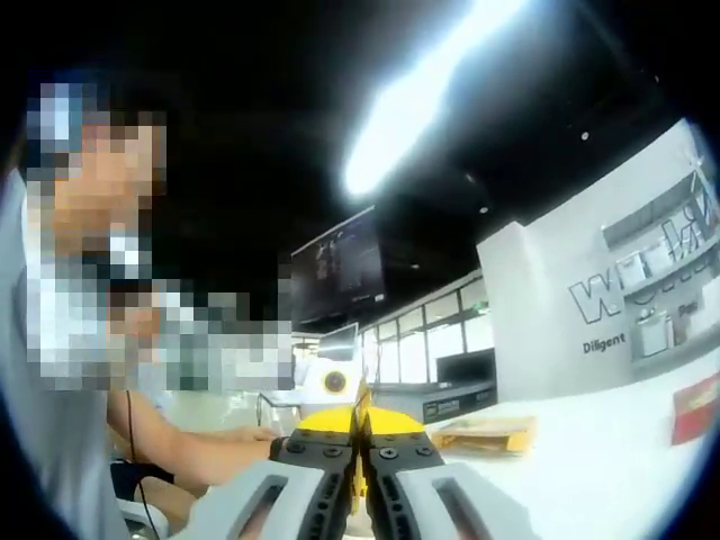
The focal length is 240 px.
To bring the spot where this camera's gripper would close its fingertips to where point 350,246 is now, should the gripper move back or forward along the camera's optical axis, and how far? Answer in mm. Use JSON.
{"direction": "forward", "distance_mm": 706}

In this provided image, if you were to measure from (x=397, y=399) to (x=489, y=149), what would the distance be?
8.974ft

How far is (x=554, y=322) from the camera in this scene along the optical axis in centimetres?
188.1

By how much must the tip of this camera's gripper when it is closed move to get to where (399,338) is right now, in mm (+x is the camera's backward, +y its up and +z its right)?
(-5039, -910, 904)

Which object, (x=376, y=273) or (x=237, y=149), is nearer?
(x=376, y=273)

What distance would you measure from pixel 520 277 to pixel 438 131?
1.789 metres

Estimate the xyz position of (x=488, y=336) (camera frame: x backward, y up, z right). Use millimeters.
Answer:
(-3213, -647, 1984)

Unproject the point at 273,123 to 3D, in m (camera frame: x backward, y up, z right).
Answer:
(-1.554, 1.464, -0.721)

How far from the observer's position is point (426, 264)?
136.52 inches

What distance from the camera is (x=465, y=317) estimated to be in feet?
12.198

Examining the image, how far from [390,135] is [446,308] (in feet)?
11.015

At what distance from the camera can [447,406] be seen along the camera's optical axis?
2.150 metres

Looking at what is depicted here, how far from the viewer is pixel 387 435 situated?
8.4 cm

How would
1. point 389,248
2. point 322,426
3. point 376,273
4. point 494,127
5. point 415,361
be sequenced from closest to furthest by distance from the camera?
point 322,426
point 376,273
point 494,127
point 389,248
point 415,361

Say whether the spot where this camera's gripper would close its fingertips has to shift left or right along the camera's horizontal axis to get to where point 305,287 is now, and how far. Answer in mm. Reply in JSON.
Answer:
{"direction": "left", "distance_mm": 232}

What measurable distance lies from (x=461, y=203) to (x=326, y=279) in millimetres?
2253

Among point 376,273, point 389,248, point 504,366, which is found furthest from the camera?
point 389,248

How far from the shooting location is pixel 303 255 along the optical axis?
40.66 inches

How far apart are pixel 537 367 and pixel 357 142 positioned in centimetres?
283.8

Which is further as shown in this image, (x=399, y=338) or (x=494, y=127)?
(x=399, y=338)

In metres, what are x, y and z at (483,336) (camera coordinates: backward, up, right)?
(-3.319, -0.661, 1.941)

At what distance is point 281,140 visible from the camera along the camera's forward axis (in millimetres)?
1721

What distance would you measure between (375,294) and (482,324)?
3.308 m

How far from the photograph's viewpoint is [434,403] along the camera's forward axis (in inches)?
82.94

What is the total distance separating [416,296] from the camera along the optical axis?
181.87 inches

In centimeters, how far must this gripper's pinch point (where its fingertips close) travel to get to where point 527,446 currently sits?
46.4

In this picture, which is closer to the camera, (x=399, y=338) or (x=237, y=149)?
(x=237, y=149)
